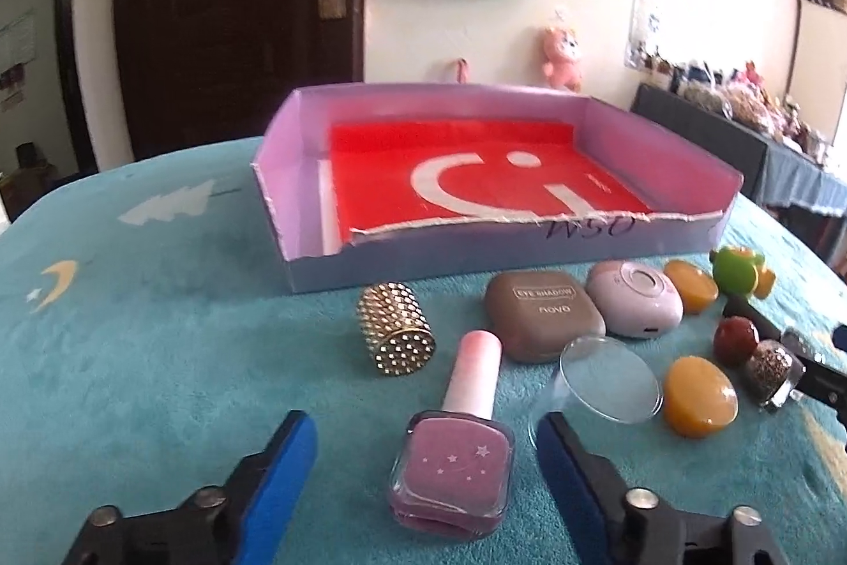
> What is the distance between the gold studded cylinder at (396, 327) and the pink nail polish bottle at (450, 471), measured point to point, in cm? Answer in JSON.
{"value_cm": 5.7}
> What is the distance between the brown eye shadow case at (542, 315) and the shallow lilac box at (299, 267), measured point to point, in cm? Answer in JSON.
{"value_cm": 10.7}
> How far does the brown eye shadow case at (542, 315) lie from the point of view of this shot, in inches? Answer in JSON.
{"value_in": 6.2}
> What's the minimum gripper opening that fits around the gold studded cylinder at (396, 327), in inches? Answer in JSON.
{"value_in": 1.0}
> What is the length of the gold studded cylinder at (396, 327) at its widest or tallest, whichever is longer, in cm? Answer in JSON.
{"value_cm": 3.7}
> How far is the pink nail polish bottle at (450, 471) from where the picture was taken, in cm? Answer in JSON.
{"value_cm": 10.4}
